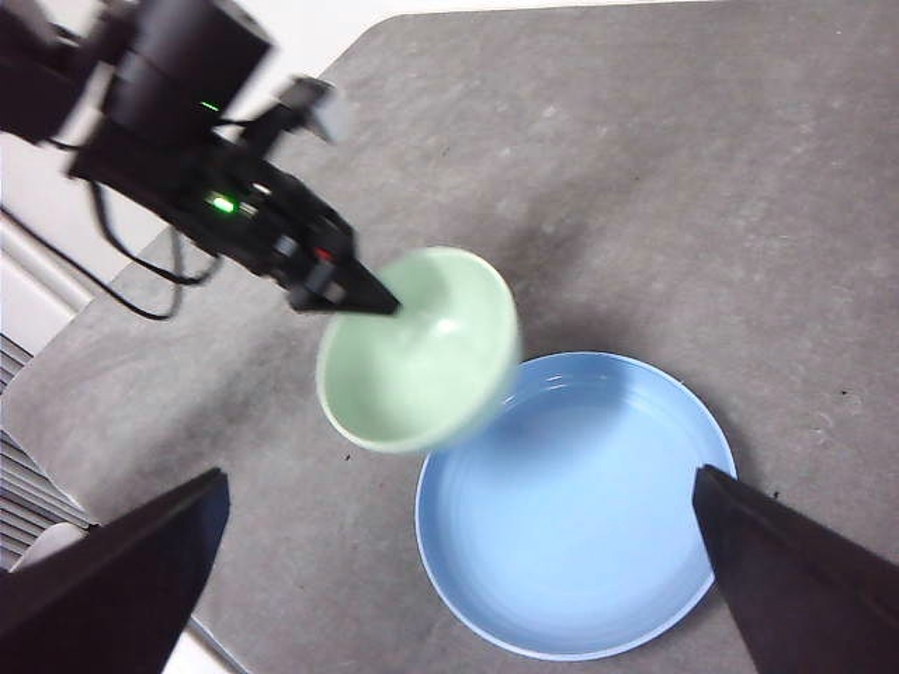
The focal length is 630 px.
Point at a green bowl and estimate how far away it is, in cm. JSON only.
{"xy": [410, 379], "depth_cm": 44.9}
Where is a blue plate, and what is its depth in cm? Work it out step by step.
Pixel: (559, 544)
Endpoints: (467, 623), (696, 398)
Size in pixels = √((696 − 467)² + (623 − 398)²) = 321 px
Real size ≈ 19.3 cm
Depth = focal length × real size ÷ size in pixels = 630 × 19.3 ÷ 321 = 37.9 cm
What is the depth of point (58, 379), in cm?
70.0
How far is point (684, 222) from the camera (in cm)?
51.8
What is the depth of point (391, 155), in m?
0.742
